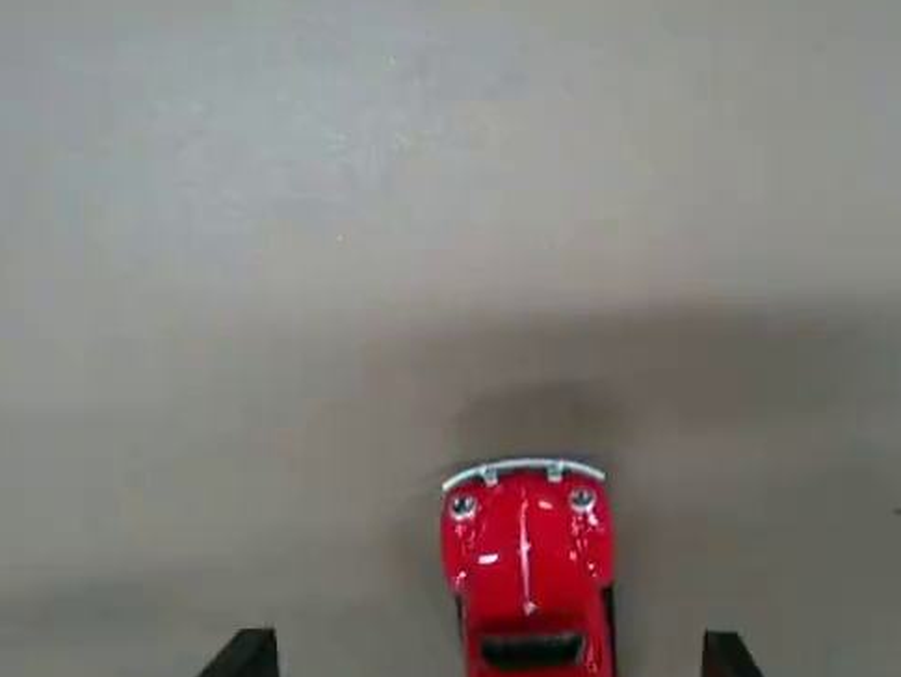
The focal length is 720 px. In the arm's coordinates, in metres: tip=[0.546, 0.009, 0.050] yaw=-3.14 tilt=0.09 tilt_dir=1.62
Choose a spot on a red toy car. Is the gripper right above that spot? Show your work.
Red toy car: pixel (530, 640)
Going straight down, the gripper lands at: (500, 593)
Error right in the image ≈ 0.008 m
Error up in the image ≈ -0.010 m
Image right, in the arm's axes = (cos(yaw), sin(yaw)) = (cos(-3.14), sin(-3.14)) = (-1.000, -0.002)
Image up, in the arm's axes = (-sin(yaw), cos(yaw)) = (0.002, -1.000)
Move = error right · image right + error up · image up = 0.008 · (-1.000, -0.002) + (-0.010) · (0.002, -1.000) = (-0.008, 0.010) m
New position = tip + move = (0.546, 0.009) + (-0.008, 0.010) = (0.538, 0.019) m
Distance to move = √((-0.008)² + 0.010²) = 0.013 m
Lined up (within 0.02 m)? 0.013 < 0.02, so yes
